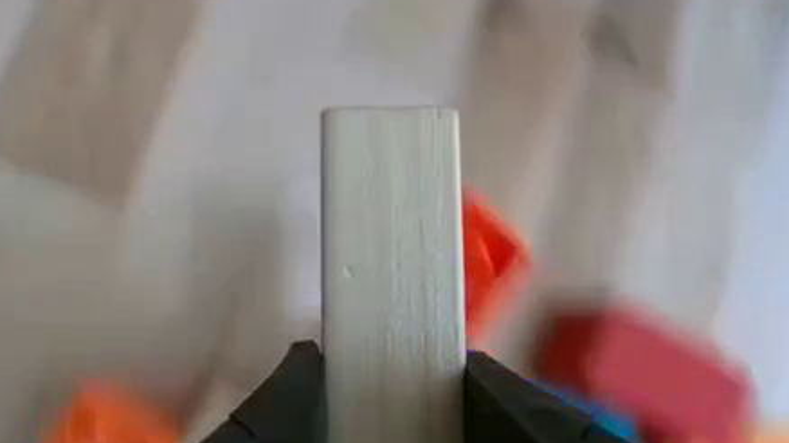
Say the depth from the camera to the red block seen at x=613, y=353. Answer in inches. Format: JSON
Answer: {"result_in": 7.1}
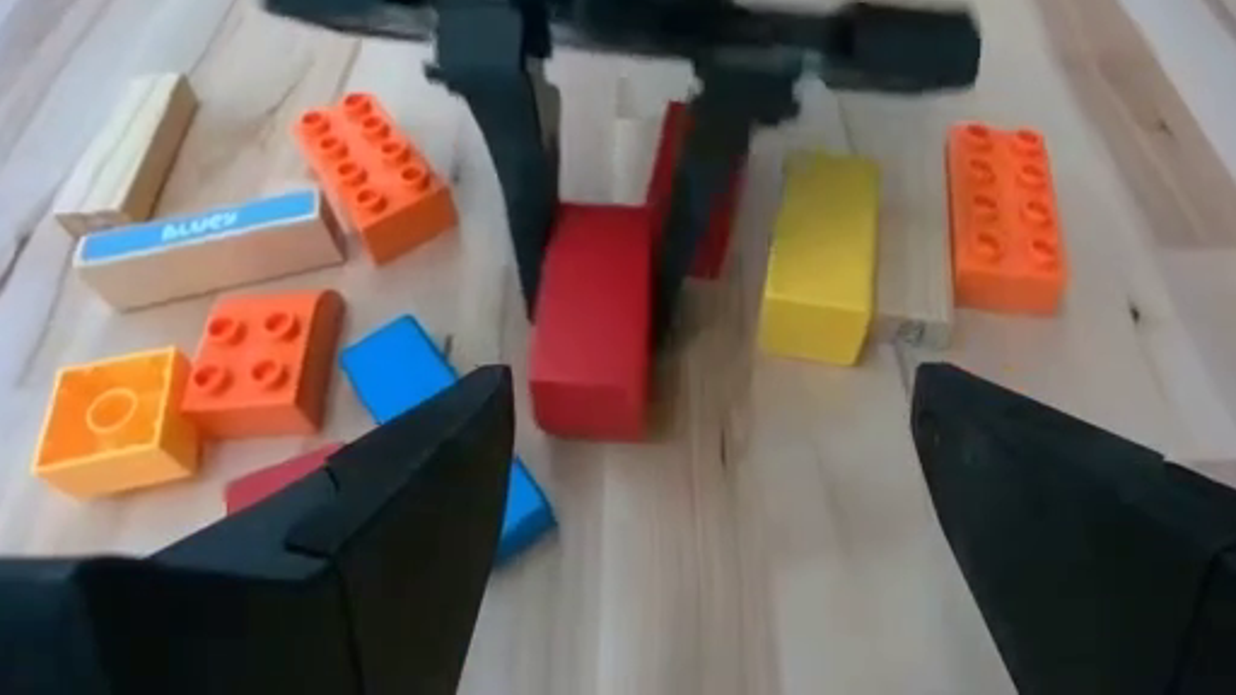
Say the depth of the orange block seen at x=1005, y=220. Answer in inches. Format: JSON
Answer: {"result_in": 9.5}
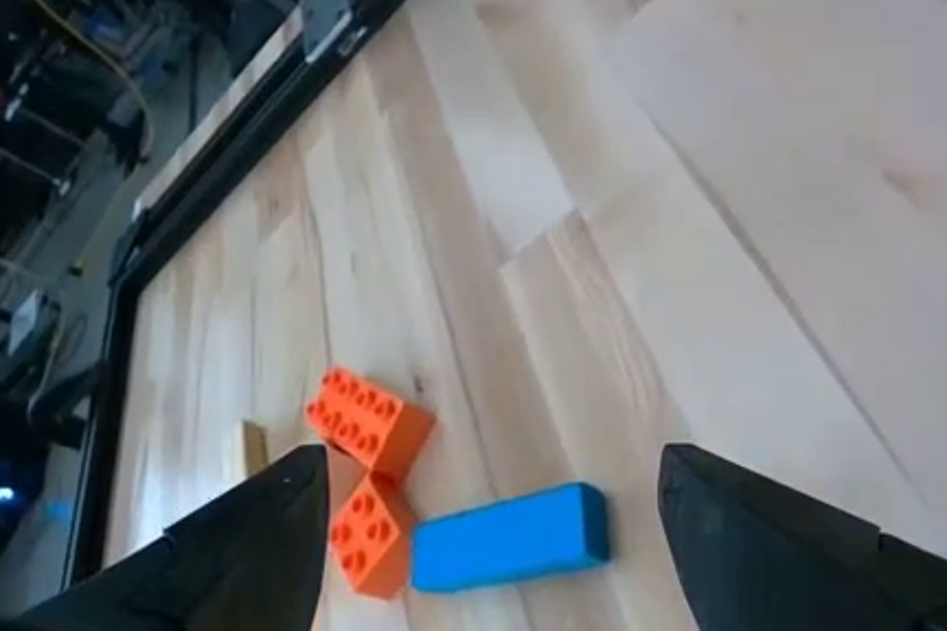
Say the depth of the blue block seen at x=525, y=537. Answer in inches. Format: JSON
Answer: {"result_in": 9.2}
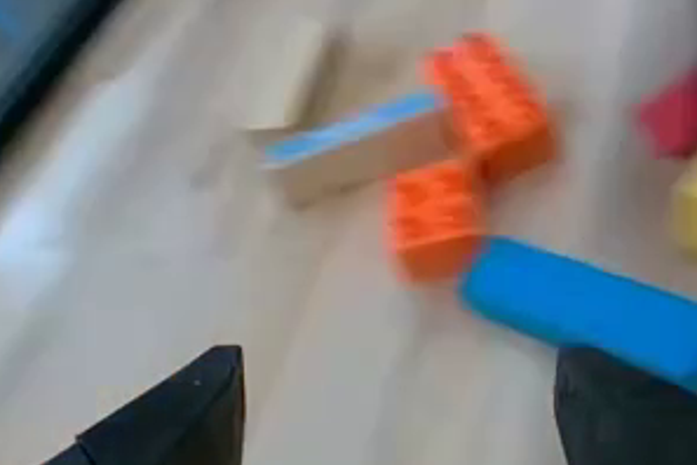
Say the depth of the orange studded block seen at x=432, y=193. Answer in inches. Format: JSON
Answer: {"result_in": 10.7}
